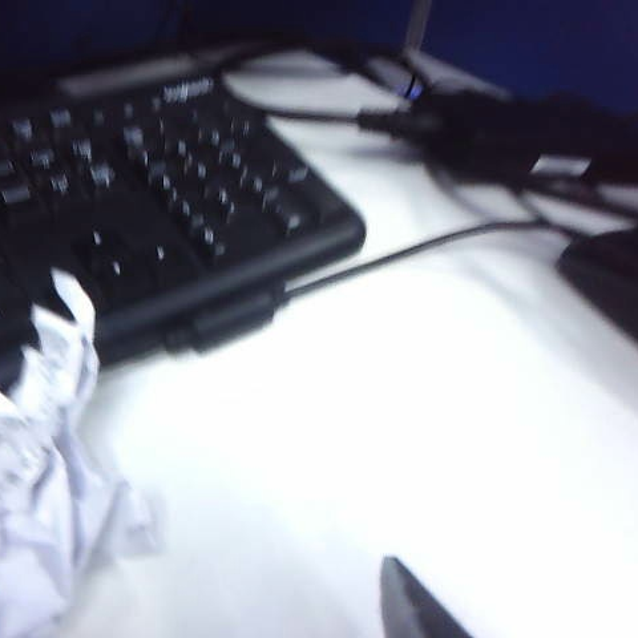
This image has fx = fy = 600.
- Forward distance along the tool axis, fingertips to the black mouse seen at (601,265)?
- Around 16.9 cm
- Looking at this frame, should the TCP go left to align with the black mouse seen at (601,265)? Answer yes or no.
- No
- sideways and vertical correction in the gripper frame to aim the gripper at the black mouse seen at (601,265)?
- Right 16.2 cm; down 2.3 cm
